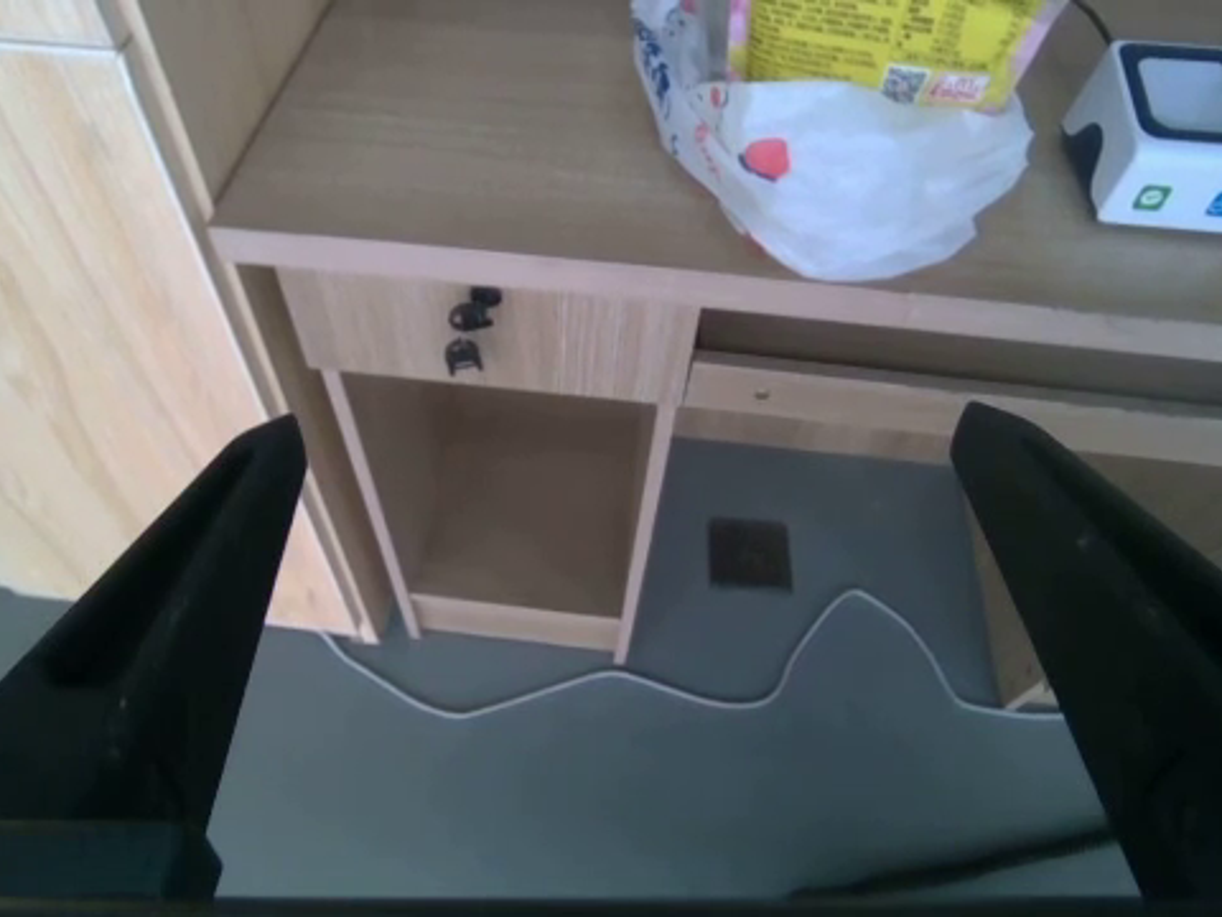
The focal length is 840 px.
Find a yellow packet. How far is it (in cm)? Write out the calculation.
Pixel: (940, 52)
Edges: (729, 54), (1032, 54)
Size in the image = 1032 - 729 = 303 px
Physical size ≈ 15.9 cm
Distance = focal length · physical size / size in the image = 840 · 15.9 / 303 = 44.1 cm
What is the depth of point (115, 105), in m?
0.465
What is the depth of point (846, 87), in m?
0.433
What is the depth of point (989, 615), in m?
1.106
